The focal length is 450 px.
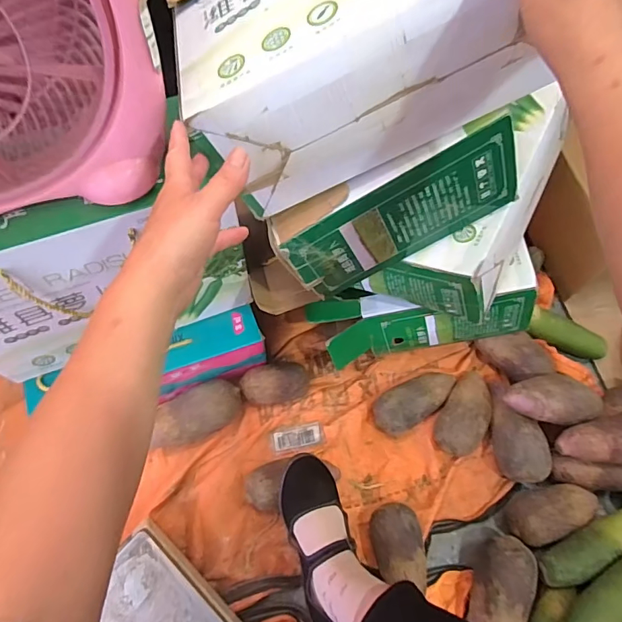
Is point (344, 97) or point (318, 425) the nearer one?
point (344, 97)

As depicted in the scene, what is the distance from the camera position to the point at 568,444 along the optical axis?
673 millimetres

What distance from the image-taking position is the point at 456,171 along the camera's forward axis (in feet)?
1.547

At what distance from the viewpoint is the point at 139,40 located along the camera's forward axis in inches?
13.40

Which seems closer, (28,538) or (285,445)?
(28,538)

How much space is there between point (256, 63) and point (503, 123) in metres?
0.248

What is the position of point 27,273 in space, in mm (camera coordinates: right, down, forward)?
(-289, -38, 458)

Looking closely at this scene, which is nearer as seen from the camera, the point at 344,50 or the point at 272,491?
the point at 344,50

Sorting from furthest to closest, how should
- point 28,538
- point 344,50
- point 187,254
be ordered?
point 344,50
point 187,254
point 28,538

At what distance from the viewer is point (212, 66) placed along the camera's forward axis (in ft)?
1.307

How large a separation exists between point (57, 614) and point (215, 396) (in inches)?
20.04

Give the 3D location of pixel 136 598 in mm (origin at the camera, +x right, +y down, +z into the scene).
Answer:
(-217, 359, 559)

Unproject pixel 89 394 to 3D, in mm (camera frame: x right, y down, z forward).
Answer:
(-120, 45, 243)

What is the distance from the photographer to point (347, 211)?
0.476 meters

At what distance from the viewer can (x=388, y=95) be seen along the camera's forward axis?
391 mm

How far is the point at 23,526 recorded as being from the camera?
0.194m

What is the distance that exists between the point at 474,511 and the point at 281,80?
2.226 ft

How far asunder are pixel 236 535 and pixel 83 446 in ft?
1.689

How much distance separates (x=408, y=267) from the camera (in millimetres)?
576

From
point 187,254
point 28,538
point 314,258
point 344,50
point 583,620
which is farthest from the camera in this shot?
point 583,620

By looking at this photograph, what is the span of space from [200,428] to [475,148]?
0.540m

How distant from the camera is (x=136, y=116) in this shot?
386 mm

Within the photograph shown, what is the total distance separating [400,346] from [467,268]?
24.9cm
